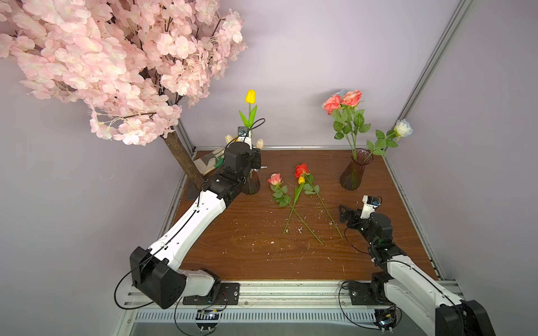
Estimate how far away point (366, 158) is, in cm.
92.4
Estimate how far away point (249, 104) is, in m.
0.683
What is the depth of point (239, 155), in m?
0.537
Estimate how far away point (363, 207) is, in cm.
76.7
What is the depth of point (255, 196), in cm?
102.1
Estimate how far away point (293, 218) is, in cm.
94.1
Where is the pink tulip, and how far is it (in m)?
(292, 207), 0.969 m
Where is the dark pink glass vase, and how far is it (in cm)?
(351, 178), 101.7 cm
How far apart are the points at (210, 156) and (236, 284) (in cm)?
70.6
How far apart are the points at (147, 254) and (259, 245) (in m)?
0.522
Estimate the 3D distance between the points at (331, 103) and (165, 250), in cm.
72.9
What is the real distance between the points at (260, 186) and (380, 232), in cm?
58.4
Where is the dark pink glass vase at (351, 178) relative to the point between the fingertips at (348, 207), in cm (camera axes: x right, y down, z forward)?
6.7, -11.4, 15.2
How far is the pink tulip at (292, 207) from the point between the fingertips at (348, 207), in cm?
25.4
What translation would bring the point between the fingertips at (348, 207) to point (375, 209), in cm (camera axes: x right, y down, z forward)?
5.8, -1.6, -11.9
